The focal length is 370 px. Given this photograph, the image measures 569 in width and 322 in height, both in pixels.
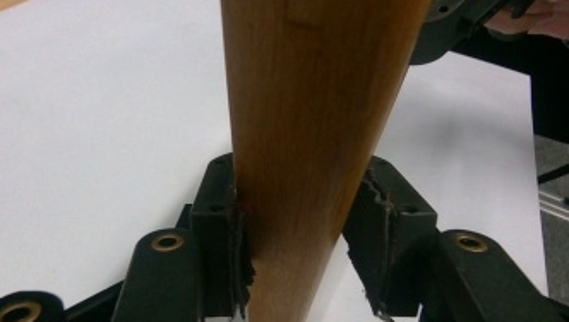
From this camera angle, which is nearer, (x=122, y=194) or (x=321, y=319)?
(x=321, y=319)

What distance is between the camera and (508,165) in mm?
293

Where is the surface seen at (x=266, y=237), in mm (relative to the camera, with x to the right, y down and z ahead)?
(-4, 18, 88)

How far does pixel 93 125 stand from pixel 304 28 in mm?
255

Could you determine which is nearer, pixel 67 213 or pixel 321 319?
pixel 321 319

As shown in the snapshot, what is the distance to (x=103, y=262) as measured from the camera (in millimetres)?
189

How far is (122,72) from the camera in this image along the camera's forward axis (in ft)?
1.022

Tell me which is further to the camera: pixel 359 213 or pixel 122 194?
pixel 122 194

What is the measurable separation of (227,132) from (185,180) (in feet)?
0.180

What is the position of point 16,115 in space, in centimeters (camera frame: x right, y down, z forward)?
(-19.4, -3.3, 25.7)

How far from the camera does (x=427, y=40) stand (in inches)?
5.72

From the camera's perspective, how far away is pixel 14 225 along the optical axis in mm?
196

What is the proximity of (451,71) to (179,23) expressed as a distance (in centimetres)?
28.4

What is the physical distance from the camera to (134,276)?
0.060 meters

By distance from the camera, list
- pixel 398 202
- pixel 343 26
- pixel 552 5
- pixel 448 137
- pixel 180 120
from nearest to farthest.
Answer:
pixel 343 26, pixel 398 202, pixel 552 5, pixel 180 120, pixel 448 137

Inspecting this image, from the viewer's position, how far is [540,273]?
0.737ft

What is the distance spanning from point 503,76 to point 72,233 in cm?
41.3

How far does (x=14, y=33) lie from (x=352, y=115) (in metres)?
0.396

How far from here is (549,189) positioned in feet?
3.838

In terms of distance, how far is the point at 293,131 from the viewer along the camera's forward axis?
62 millimetres

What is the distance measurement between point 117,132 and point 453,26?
21.7 centimetres

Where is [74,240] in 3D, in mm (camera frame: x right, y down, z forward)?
(-115, 44, 195)

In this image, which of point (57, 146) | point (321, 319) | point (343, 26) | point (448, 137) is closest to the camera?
point (343, 26)
